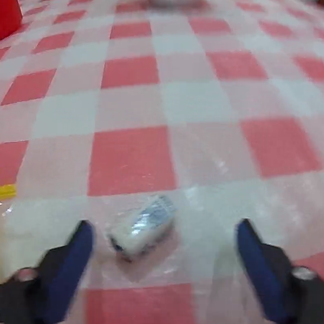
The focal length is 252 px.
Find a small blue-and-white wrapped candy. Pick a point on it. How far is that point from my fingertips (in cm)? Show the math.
Where the fingertips would meet: pixel (165, 226), depth ≈ 13.1 cm
Small blue-and-white wrapped candy: pixel (142, 229), depth ≈ 11.3 cm
Forward = object depth - fingertip depth = 11.3 - 13.1 = -1.8 cm
Right of the fingertips ≈ -1.0 cm
Down from the fingertips ≈ -0.3 cm
Total distance = √(forward² + right² + down²) = √((-1.8)² + (-1.0)² + (-0.3)²) = 2.1 cm
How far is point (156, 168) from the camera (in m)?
0.161
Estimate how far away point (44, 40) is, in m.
0.309
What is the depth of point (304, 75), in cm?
23.7
